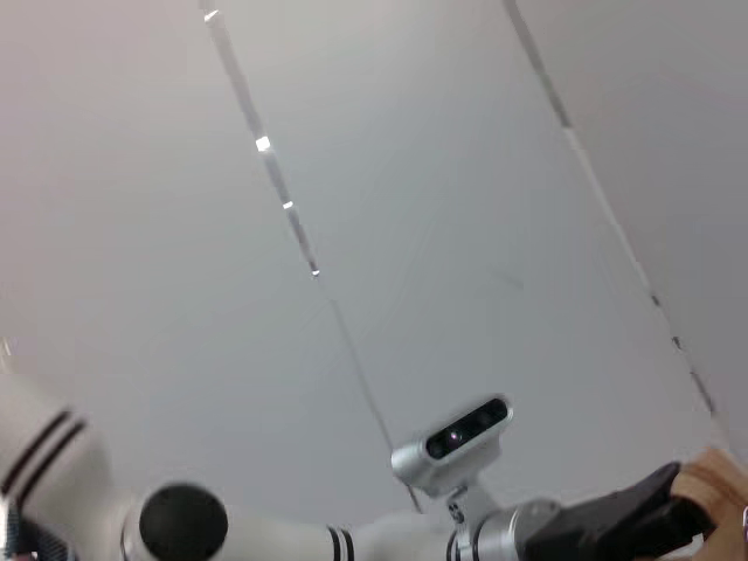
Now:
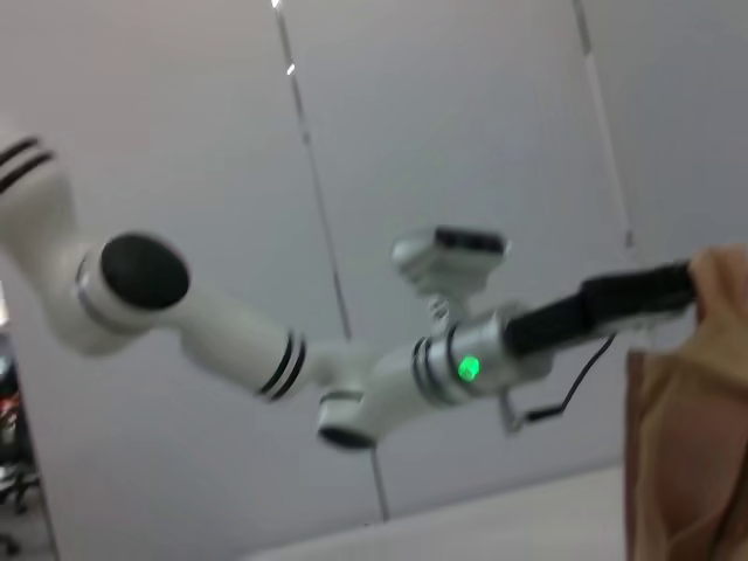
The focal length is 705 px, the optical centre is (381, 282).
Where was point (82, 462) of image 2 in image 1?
out of view
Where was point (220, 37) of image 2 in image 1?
[231, 233]
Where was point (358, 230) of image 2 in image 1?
[395, 383]
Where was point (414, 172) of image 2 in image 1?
[437, 314]
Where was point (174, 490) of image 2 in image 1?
out of view
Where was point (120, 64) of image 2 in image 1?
[145, 278]
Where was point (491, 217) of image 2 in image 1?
[523, 341]
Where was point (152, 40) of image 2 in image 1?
[170, 249]
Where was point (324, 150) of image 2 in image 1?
[347, 312]
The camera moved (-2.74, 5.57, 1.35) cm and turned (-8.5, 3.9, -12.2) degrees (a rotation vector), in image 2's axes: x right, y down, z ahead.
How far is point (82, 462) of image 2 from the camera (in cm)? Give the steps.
Same point in image 1: out of view, so can't triangulate
Depth by eye ≈ 84.5 cm
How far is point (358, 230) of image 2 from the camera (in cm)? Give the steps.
Same point in image 1: (395, 383)
Lens distortion: small
Without the rotation = (395, 383) rotated by (8.5, -3.9, 12.2) degrees = (337, 274)
Parallax in y = 274 − 230 = 44 px
Pixels from centre = 274 − 282 = -8 px
Depth = (focal length × move down − pixels from centre × move ahead) / parallax = (705 × 5.57 − (-8) × 1.35) / 44 = (3926.85 − (-10.8)) / 44 = 3937.65 / 44 = 89.5 cm
